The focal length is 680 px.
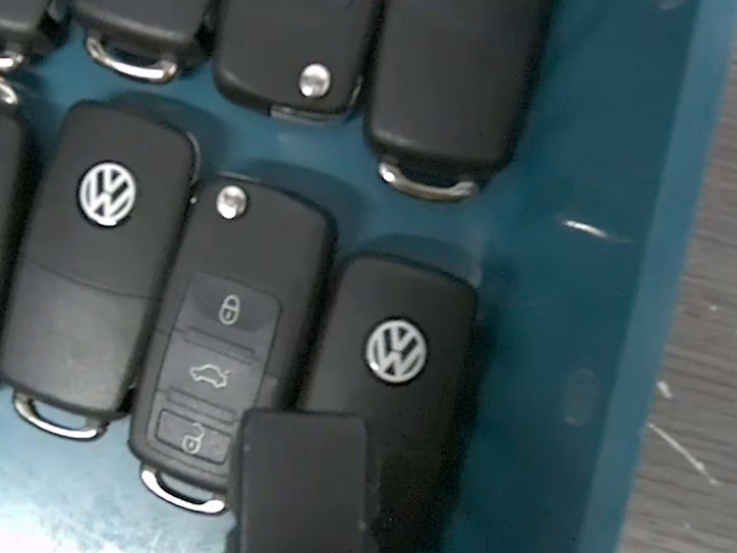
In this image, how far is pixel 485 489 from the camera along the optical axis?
5.26 inches

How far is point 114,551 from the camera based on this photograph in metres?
0.15

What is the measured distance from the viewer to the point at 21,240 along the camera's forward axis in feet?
0.47

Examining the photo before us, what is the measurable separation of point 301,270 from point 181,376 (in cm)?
3.3

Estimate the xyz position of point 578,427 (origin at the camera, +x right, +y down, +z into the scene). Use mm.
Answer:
(31, 21, 104)

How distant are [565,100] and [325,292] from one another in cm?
6.0

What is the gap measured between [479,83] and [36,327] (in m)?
0.10

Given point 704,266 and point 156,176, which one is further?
point 704,266

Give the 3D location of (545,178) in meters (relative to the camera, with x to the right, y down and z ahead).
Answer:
(0.035, -0.018, 0.145)

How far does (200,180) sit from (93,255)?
0.097ft

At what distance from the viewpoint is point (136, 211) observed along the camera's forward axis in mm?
142

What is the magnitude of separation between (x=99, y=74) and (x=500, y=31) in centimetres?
8.9

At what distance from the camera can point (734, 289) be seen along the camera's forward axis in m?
0.17

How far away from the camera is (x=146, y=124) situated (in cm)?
14.4

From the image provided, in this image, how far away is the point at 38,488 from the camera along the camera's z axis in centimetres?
15.5

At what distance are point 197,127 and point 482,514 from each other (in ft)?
0.33

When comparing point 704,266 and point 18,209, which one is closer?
point 18,209

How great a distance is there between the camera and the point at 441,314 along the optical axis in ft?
0.47

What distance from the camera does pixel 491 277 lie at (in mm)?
156

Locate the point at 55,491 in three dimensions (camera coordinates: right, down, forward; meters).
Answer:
(-0.076, 0.048, 0.155)
